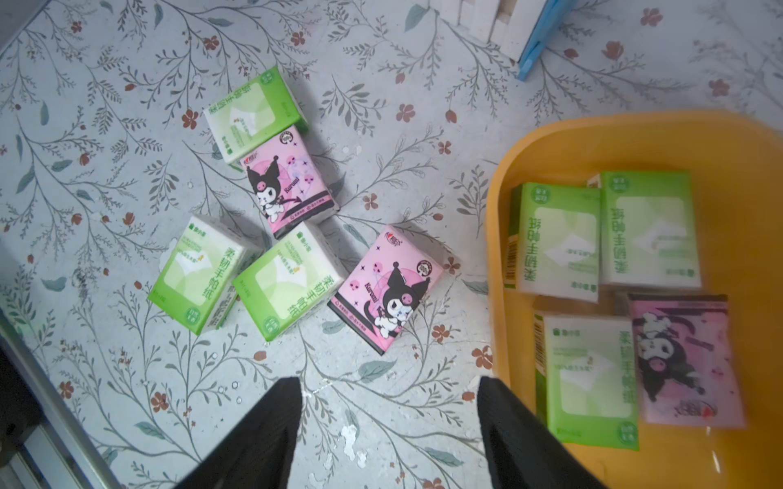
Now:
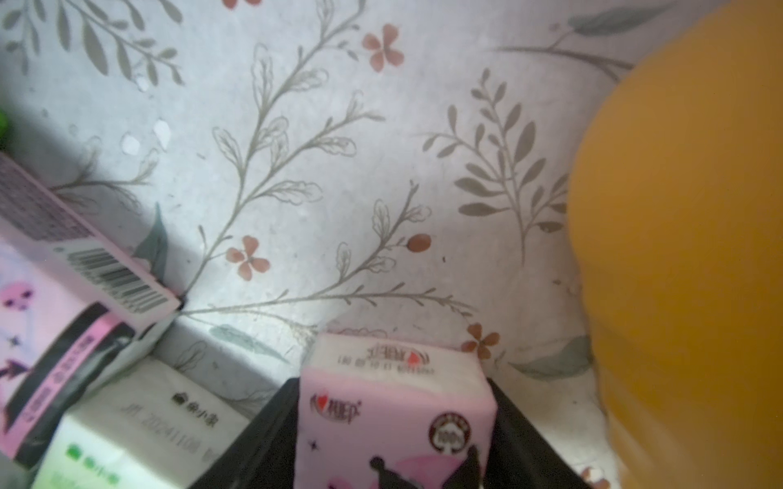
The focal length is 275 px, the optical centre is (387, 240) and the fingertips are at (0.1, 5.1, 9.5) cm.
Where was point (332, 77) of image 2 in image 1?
[424, 151]
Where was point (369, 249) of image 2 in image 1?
[418, 213]
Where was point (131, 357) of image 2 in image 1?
[321, 216]
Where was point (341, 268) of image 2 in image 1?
[405, 217]
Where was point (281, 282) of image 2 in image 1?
[380, 215]
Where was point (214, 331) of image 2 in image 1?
[344, 226]
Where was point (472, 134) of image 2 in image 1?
[467, 184]
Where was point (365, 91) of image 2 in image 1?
[434, 159]
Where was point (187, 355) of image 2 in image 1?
[329, 232]
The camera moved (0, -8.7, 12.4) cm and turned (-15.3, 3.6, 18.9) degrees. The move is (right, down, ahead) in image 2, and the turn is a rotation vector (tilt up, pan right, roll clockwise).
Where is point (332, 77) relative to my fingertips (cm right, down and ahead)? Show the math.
Match in image 1: (424, 151)
Lens distortion: small, but non-square pixels can throw off triangulation
Depth by eye ≈ 8.3 cm
Right of the camera ≈ -1.7 cm
Down from the camera ≈ -4.6 cm
Offset = (right, down, depth) - fingertips = (-1.7, -4.6, 8.3) - (0.1, 5.1, 9.5) = (-1.8, -9.7, -1.2) cm
Between the fingers? no
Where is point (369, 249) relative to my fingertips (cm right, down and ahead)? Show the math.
Match in image 1: (418, 213)
Lens distortion: small
With the camera's turn undone = (418, 213) rotated by (15.3, -3.6, -18.9) degrees = (379, 130)
Shift in y = 130 - 249 = -119 px
Pixels from centre = 130 - 240 = -110 px
Depth = (focal length * move down - pixels from centre * move ahead) / shift = (275 * (-8.7) - (-110) * 12.4) / (-119) = (-2392.5 - (-1364)) / (-119) = -1028.5 / (-119) = 8.6 cm
Right of the camera = (x - centre x) * depth / focal length = (369 - 387) * 8.6 / 275 = -0.6 cm
Down from the camera = (y - centre y) * depth / focal length = (249 - 240) * 8.6 / 275 = 0.3 cm
Offset = (right, down, depth) - fingertips = (-0.6, 0.3, 8.6) - (0.1, 5.1, 9.5) = (-0.7, -4.8, -0.9) cm
Between the fingers? no
